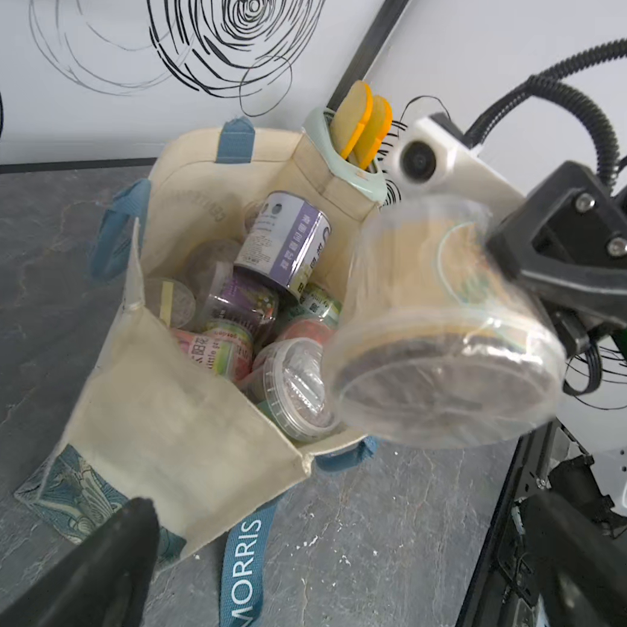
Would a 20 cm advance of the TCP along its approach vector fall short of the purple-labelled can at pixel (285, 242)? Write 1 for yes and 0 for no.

1

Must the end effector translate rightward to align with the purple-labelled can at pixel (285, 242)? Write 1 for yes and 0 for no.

0

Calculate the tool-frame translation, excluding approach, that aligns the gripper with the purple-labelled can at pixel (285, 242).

left by 5.1 cm; down by 5.1 cm

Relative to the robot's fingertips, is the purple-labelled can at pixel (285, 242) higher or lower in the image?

higher

